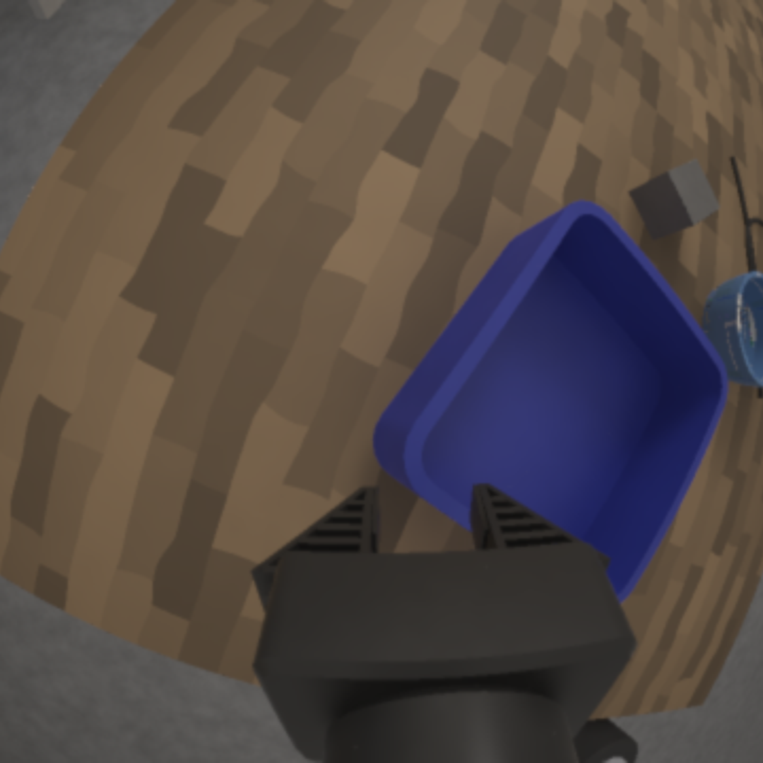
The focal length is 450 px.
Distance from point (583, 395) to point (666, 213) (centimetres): 15 cm
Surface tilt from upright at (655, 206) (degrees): 0 degrees
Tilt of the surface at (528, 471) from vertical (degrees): 90 degrees
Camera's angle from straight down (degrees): 14 degrees
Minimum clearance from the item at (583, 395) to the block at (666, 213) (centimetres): 8 cm
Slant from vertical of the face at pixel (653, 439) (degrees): 1 degree
